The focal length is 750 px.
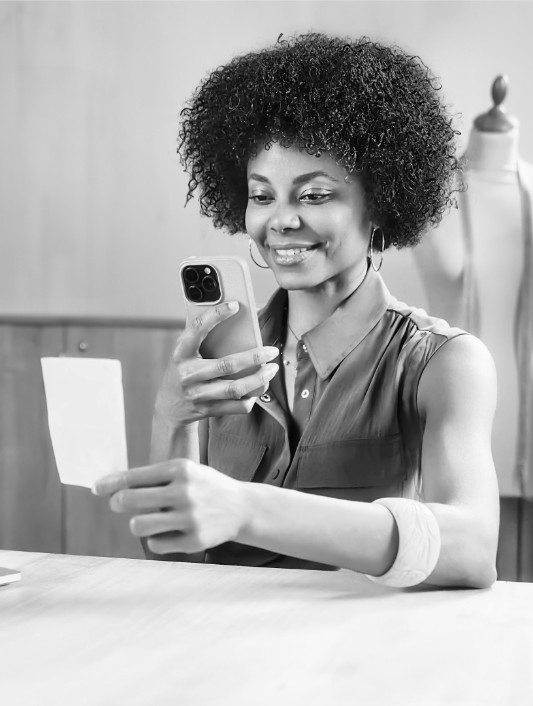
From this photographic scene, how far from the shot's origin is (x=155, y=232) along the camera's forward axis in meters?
1.75

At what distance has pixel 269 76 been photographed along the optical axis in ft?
3.37

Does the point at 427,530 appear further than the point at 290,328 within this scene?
No

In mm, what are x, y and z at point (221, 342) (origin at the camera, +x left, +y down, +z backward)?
(55, -12, -901)

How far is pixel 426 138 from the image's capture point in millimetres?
1066

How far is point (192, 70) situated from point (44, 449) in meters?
0.97

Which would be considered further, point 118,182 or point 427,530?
point 118,182

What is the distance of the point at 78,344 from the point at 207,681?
54.0 inches

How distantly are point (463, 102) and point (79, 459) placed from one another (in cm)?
117

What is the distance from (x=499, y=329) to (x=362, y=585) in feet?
3.04

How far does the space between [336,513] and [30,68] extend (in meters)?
1.54

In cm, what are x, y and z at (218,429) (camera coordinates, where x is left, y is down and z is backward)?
(7, 11, -109)

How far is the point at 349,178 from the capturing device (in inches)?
40.3

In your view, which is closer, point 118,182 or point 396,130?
point 396,130

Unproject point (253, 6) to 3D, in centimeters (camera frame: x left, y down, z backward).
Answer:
(3, -77, -167)

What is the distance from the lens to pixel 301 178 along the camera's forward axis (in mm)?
974

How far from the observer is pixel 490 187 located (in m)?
1.48

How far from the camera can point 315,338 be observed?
1025mm

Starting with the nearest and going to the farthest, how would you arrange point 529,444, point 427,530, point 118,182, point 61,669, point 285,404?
point 61,669 < point 427,530 < point 285,404 < point 529,444 < point 118,182

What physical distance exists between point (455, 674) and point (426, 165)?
77 centimetres

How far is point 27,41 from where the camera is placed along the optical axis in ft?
5.88

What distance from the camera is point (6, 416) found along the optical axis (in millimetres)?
1824

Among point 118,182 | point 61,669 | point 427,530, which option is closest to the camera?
point 61,669
